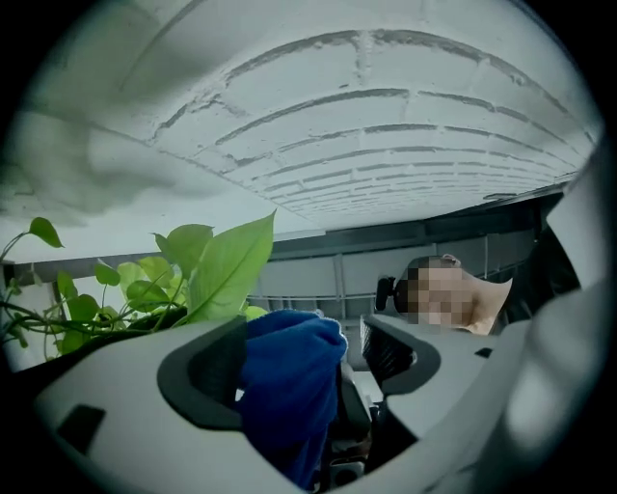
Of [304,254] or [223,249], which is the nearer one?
[223,249]

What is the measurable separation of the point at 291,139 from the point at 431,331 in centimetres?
26.1

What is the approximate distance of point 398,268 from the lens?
180.2 cm

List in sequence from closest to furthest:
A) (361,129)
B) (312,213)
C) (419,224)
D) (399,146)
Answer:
(361,129) → (399,146) → (312,213) → (419,224)

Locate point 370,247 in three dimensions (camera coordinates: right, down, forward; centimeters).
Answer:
(102.4, 1.7, 221.9)

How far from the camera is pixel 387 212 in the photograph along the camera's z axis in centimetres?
98.8

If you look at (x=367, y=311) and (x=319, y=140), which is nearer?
(x=319, y=140)

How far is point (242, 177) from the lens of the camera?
269mm

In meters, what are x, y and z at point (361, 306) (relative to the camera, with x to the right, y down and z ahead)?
(0.931, 1.031, 2.308)

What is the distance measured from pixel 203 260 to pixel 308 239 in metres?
2.336

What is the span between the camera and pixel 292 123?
152 millimetres

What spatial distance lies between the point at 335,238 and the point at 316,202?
6.185 ft

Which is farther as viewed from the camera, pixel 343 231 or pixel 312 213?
pixel 343 231

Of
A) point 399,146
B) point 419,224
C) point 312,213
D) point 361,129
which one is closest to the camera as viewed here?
point 361,129

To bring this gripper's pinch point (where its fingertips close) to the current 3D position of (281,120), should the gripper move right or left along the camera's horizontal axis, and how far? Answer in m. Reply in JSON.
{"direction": "left", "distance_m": 0.040}

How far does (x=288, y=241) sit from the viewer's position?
8.507 feet

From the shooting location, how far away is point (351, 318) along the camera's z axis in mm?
2337

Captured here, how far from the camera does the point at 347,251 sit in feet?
7.622

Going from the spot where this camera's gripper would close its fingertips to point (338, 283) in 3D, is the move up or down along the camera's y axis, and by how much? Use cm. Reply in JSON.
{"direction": "down", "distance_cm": 46.2}

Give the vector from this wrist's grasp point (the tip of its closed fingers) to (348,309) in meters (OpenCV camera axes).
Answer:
(0.718, 1.043, 2.254)

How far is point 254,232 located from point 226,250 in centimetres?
4.7

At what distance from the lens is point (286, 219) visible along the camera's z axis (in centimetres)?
82.8

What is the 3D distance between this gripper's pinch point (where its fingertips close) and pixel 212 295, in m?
0.139

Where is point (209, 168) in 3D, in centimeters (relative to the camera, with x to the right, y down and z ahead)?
(-17.2, -13.8, 21.1)

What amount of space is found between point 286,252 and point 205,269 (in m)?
2.445

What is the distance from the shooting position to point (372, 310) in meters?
2.253

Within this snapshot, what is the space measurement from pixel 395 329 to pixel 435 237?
2.686 meters
